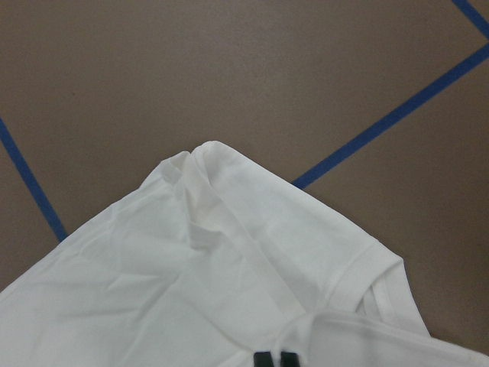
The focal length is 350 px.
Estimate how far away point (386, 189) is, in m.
0.282
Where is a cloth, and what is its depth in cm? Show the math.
Location: (192, 271)
Edge pixels: (48, 254), (393, 254)
Size in pixels = 393 - 48 = 345 px
Real size: about 28.1 cm
Depth = focal length * real size / size in pixels = 350 * 28.1 / 345 = 28.5 cm
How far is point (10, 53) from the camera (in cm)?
33.5
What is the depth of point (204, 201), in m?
0.291
